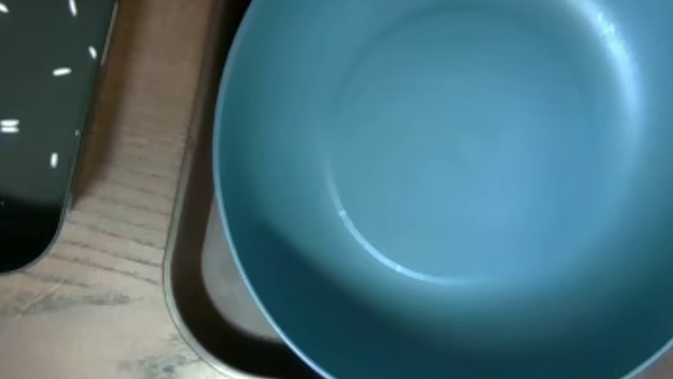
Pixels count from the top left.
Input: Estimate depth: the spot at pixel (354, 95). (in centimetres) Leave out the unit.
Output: 25.7
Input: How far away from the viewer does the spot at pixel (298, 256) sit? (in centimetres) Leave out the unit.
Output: 25.0
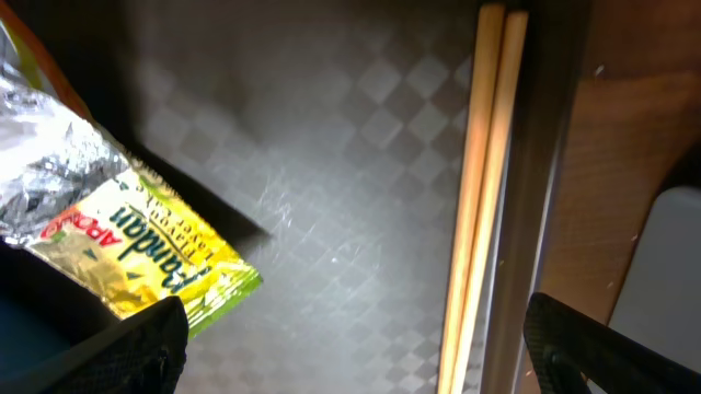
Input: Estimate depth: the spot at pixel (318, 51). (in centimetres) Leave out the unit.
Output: 12.6
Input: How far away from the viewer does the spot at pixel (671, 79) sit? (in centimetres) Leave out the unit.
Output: 13.6
